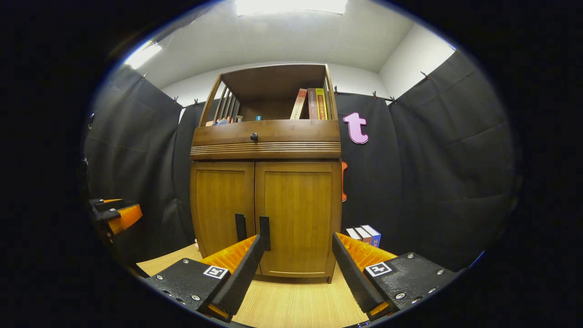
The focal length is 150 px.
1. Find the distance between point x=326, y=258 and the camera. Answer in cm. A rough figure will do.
It's roughly 43cm from the lens.
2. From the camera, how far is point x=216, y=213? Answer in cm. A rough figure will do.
Roughly 48cm from the viewpoint.
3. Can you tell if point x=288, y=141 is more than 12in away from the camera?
Yes.
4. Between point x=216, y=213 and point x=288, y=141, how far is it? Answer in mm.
Somewhere around 410mm.
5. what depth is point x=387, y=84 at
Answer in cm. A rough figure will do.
About 167cm.
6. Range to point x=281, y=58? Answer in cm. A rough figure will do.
Roughly 182cm.
